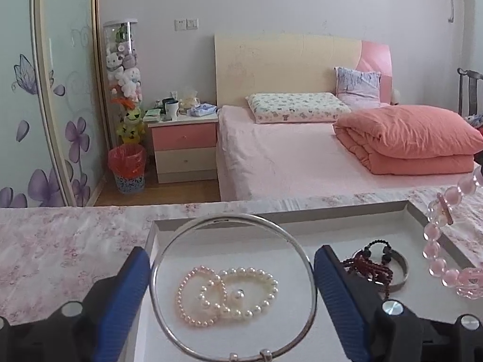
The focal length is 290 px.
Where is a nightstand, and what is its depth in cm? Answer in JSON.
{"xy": [182, 142], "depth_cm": 190.9}
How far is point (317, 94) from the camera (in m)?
2.019
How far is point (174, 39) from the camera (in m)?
1.927
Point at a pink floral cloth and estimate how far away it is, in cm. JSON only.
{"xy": [15, 264], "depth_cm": 27.3}
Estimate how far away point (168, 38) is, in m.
1.918
